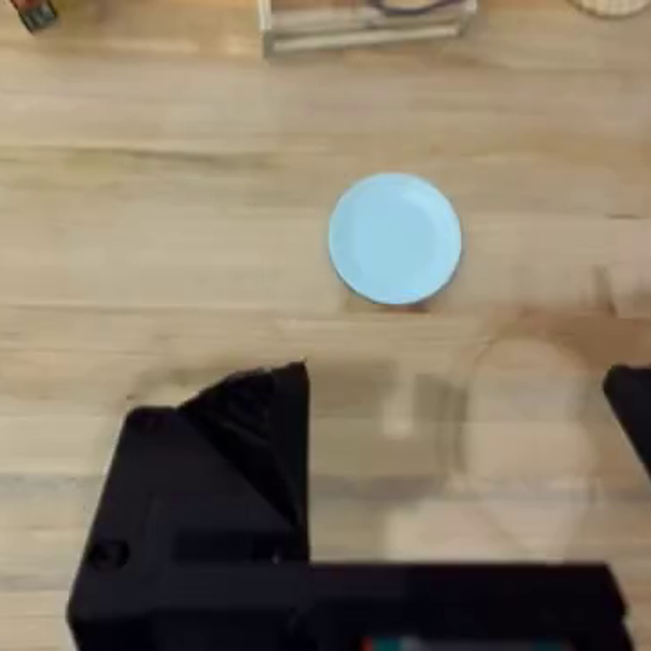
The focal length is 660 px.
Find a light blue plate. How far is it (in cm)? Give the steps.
Pixel: (396, 237)
Endpoints: (330, 239), (460, 239)
Apparent size = 460 − 330 = 130 px
Physical size ≈ 11.2 cm
Depth = focal length × physical size ÷ apparent size = 660 × 11.2 ÷ 130 = 56.9 cm
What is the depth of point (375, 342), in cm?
55.9
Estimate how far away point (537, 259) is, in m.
0.575
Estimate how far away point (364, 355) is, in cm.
55.7
